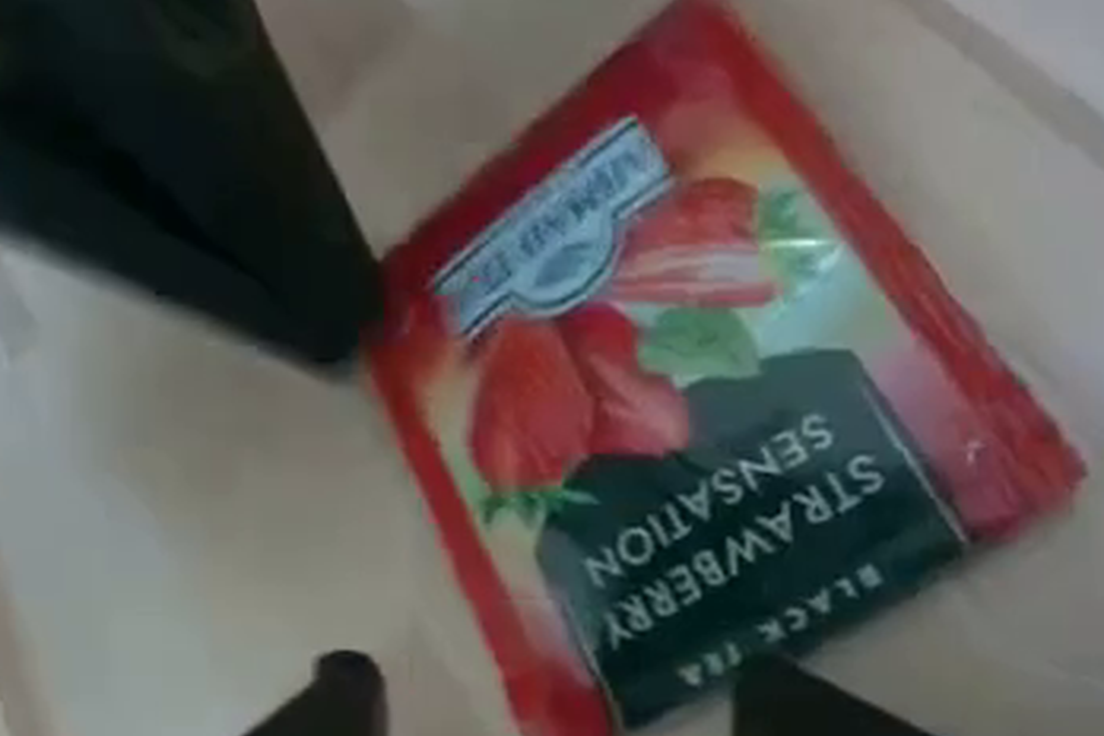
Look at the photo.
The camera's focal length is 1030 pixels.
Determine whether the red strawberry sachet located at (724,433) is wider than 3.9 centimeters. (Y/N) Y
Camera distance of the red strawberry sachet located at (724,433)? The red strawberry sachet located at (724,433) sits about 0.117 meters away.
